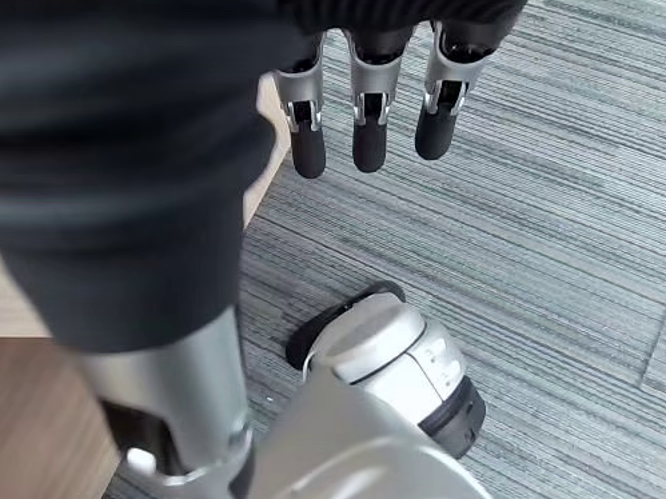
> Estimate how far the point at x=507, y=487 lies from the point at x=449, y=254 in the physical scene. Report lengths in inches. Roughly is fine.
approximately 12 inches
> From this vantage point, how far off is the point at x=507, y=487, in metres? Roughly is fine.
approximately 0.53 metres
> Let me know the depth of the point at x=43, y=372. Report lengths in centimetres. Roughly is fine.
approximately 56 centimetres
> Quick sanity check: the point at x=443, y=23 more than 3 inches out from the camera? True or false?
true
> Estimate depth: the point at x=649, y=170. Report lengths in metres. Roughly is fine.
approximately 0.59 metres
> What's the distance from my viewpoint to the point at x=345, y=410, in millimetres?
approximately 213 millimetres
